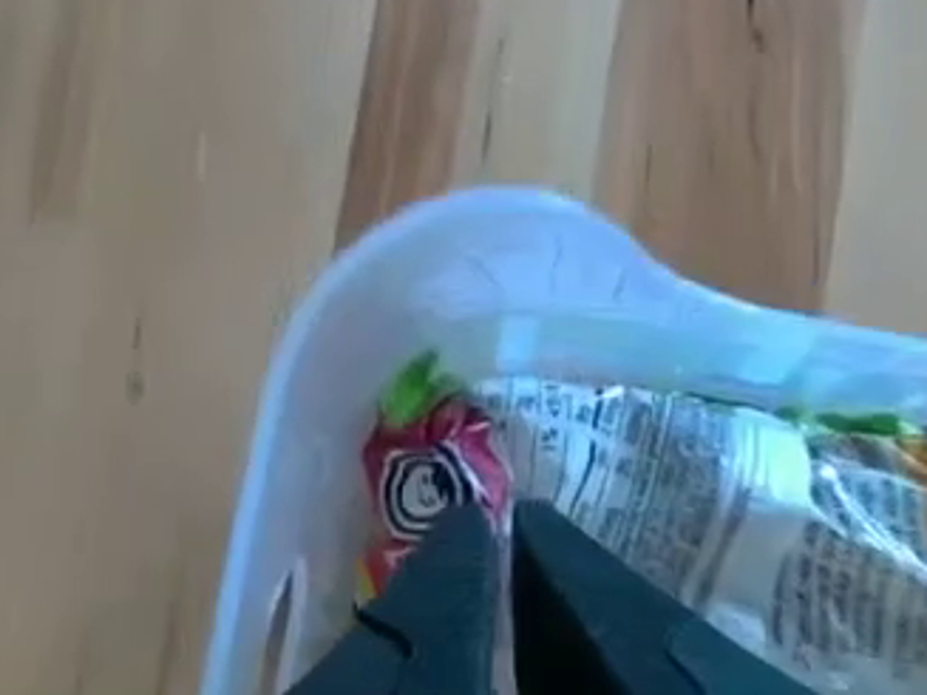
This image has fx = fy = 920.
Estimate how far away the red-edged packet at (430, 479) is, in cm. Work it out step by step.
True span ≈ 2.1 cm
Edges: (365, 476), (510, 483)
Apparent span = √((510 - 365)² + (483 - 476)²) = 145 px
Distance from the camera = focal length × true span / apparent span = 920 × 2.1 / 145 = 13.3 cm
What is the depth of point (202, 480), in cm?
16.2
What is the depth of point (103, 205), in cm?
16.6
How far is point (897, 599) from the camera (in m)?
0.12
